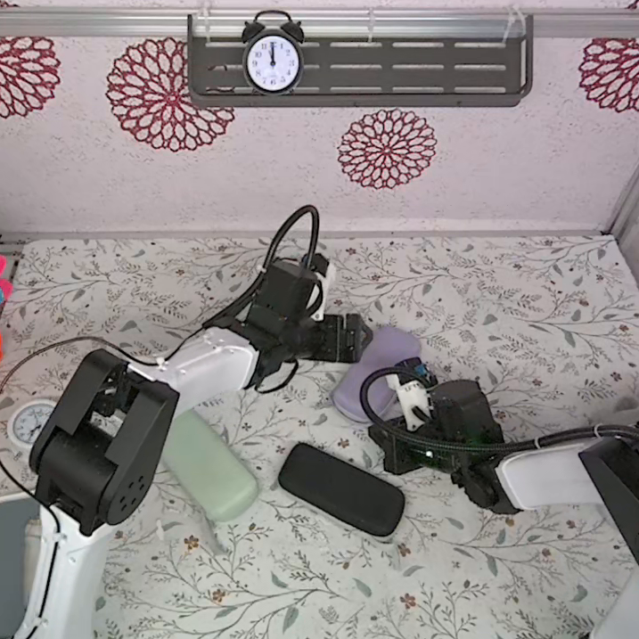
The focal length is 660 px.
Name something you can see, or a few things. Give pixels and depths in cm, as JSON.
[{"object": "mint green zippered umbrella case", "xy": [220, 480], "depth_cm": 91.0}, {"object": "black alarm clock", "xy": [274, 63], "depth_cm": 92.0}]
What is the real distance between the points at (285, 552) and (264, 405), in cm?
22.4
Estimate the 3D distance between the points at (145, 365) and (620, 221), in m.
1.016
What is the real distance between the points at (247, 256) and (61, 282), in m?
0.333
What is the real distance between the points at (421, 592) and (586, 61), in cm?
81.6
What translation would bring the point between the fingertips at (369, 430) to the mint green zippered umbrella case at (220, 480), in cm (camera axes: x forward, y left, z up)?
-6.2, 21.3, -5.6
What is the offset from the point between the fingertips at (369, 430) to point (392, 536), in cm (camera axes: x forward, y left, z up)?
-10.5, -1.5, -11.8
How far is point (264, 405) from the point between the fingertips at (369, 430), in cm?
16.3
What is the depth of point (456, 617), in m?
0.824
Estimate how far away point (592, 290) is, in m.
1.169
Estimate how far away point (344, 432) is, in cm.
98.9
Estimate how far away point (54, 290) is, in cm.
117.1
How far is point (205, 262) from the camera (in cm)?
120.6
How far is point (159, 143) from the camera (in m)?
1.130
